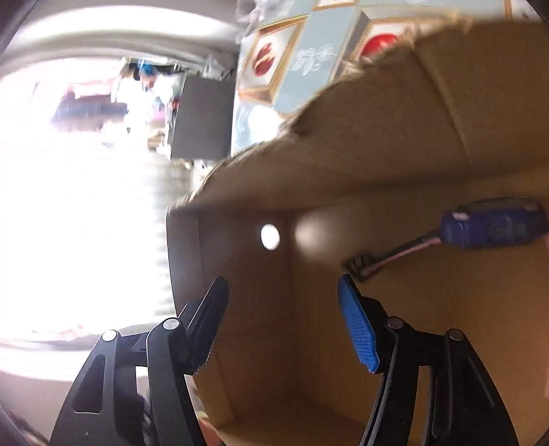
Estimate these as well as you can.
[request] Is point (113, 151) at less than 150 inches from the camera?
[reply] Yes.
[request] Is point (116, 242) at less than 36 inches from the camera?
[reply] No.
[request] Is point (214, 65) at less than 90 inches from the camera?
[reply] Yes.
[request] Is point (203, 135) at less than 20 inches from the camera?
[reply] No.
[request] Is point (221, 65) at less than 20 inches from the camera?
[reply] No.
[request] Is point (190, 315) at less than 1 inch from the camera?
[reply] No.
